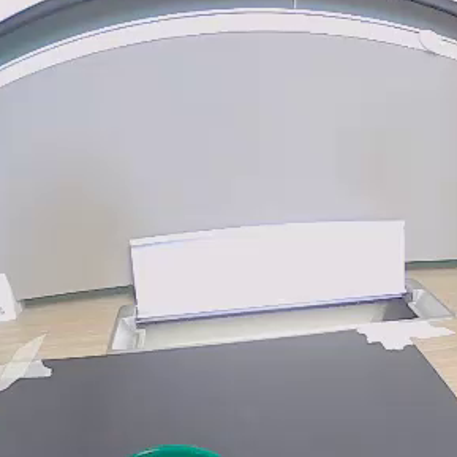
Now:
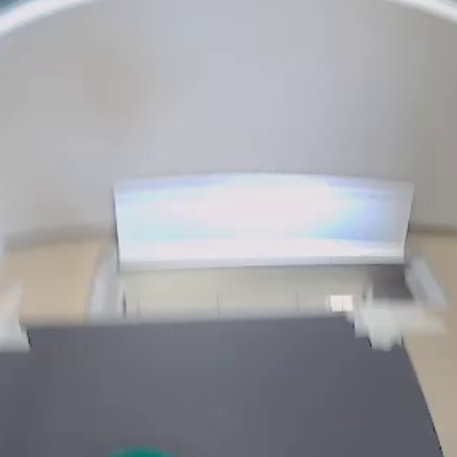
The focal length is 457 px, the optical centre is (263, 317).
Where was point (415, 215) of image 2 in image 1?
[409, 255]
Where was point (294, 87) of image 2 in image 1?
[284, 137]
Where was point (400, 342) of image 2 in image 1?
[412, 342]
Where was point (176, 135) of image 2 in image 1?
[183, 189]
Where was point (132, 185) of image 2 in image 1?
[146, 241]
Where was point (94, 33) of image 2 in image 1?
[103, 92]
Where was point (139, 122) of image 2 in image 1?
[150, 178]
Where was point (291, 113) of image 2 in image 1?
[284, 161]
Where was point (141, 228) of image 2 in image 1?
[157, 283]
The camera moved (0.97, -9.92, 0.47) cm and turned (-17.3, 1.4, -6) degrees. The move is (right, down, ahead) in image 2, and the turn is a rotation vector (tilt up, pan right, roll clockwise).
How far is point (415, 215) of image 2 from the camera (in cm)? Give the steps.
Same point in image 1: (409, 255)
Lens distortion: too large to triangulate
Depth ≈ 48.5 cm
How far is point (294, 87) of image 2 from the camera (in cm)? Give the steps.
Same point in image 1: (284, 137)
Lens distortion: too large to triangulate
Depth ≈ 36.4 cm
